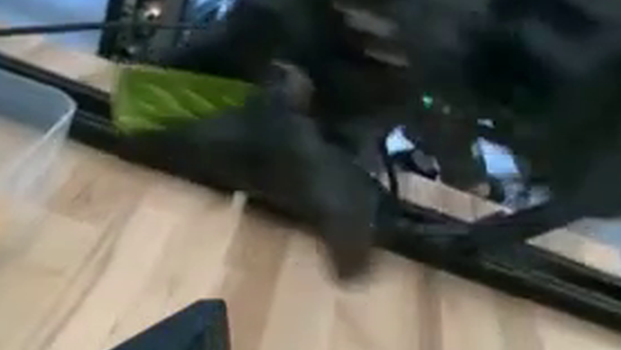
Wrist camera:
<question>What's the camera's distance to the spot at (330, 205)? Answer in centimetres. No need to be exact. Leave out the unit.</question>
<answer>26</answer>
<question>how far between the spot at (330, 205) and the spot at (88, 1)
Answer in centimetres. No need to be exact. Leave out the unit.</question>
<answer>337</answer>
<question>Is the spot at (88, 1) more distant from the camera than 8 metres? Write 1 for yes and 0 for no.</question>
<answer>0</answer>
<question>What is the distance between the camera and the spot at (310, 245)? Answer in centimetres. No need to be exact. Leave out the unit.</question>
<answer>60</answer>
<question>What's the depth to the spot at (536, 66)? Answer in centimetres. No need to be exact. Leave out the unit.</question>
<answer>26</answer>
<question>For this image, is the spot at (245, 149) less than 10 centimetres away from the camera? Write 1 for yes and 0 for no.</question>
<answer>0</answer>
